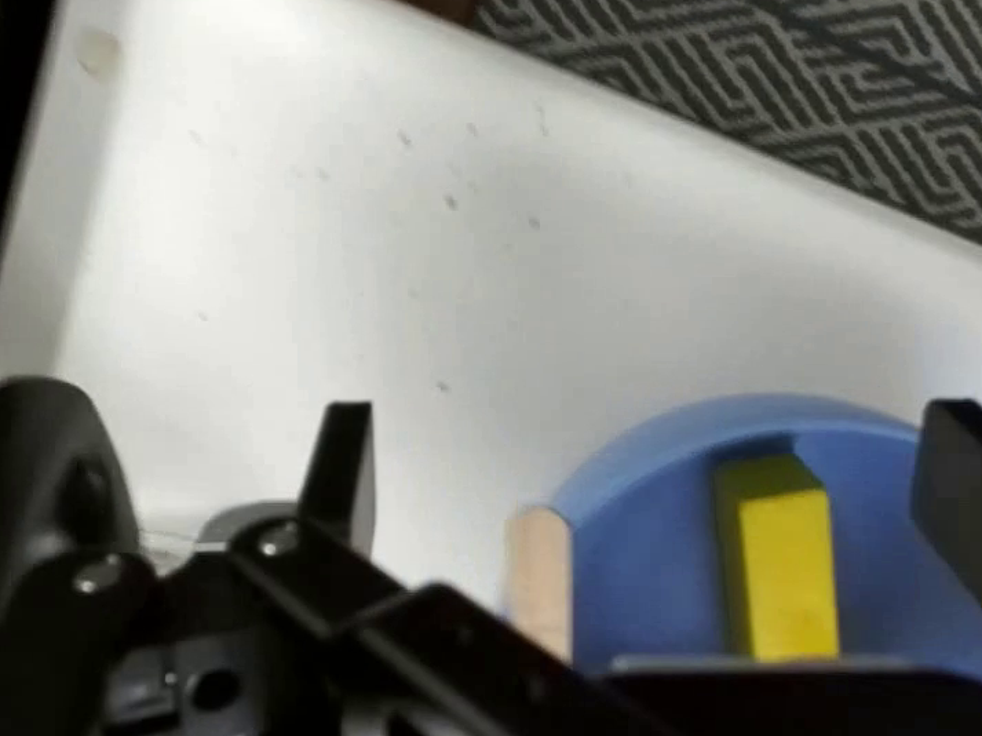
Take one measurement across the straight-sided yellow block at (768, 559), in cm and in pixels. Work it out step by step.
Real size ≈ 3.5 cm
Opposite edges: (719, 563), (833, 554)
Size in pixels = √((833 - 719)² + (563 - 554)²) = 114 px
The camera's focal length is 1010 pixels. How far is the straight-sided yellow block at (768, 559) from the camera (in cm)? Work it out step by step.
Depth = focal length × real size / size in pixels = 1010 × 3.5 / 114 = 31.0 cm
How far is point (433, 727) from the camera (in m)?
0.085
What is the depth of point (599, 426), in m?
0.322
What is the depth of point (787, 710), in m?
0.090
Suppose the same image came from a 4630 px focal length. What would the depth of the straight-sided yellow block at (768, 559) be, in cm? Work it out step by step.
Depth = focal length × real size / size in pixels = 4630 × 3.5 / 114 = 142.1 cm
